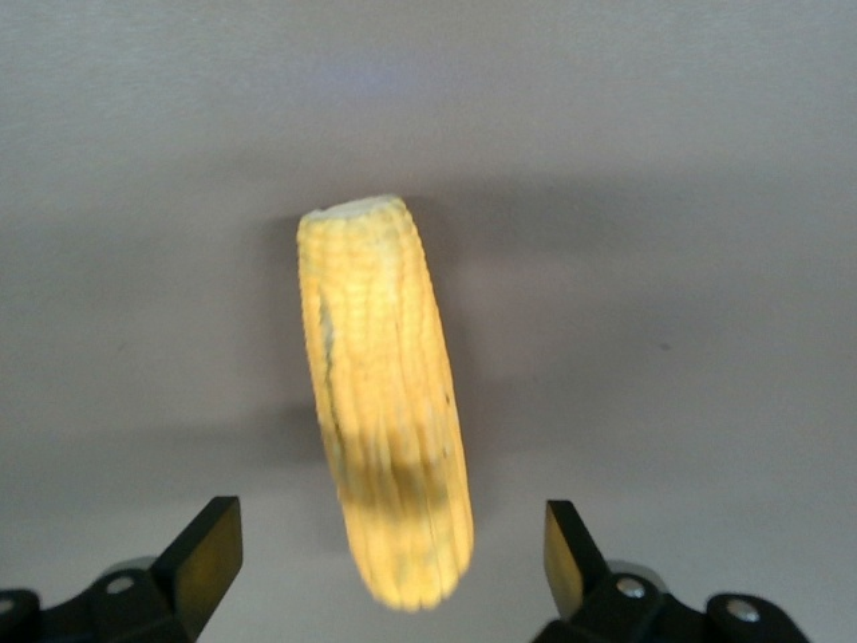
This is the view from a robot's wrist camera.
The straight-line distance between the gripper tips and the corn near (376, 348) is 5.2 centimetres.
